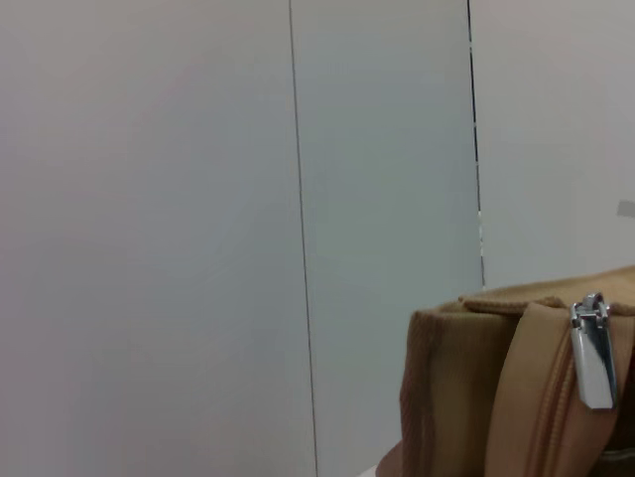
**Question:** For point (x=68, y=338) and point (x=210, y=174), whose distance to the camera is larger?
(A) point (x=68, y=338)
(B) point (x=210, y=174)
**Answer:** B

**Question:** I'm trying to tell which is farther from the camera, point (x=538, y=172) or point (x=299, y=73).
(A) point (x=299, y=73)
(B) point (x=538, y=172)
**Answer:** B

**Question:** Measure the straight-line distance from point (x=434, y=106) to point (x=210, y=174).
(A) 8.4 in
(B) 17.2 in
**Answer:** B

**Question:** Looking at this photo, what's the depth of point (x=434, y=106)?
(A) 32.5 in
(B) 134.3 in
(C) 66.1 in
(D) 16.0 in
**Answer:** A

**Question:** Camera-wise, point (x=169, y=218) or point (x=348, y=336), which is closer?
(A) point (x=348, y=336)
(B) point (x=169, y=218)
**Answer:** B

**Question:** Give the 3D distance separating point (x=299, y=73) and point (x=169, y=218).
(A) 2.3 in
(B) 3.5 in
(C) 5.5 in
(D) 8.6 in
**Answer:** D

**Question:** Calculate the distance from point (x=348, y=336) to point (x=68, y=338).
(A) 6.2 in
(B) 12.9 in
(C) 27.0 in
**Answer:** B

